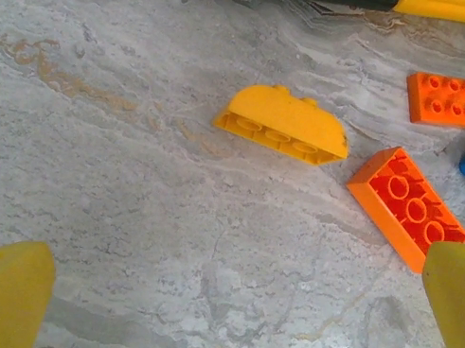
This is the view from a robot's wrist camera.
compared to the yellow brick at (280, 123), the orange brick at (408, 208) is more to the right in this shot.
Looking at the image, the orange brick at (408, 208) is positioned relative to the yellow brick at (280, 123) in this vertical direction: down.
